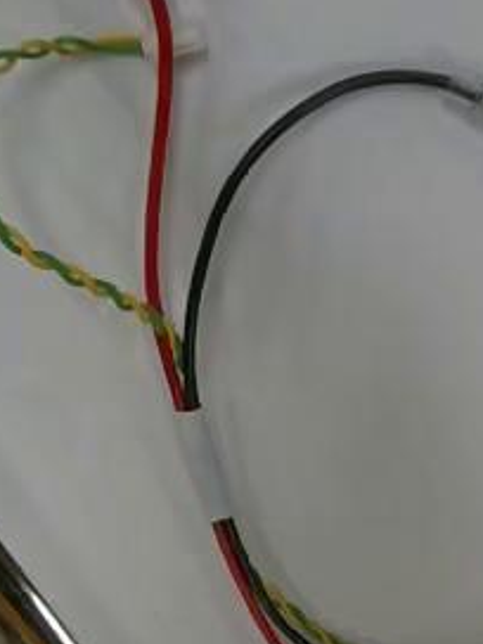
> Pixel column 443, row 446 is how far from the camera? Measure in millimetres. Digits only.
159
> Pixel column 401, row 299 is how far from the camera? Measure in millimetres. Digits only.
150
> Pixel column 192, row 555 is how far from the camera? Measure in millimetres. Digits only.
173
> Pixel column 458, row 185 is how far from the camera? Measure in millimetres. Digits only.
142
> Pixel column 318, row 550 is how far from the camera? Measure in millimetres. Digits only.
169
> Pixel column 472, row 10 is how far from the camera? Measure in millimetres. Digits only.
132
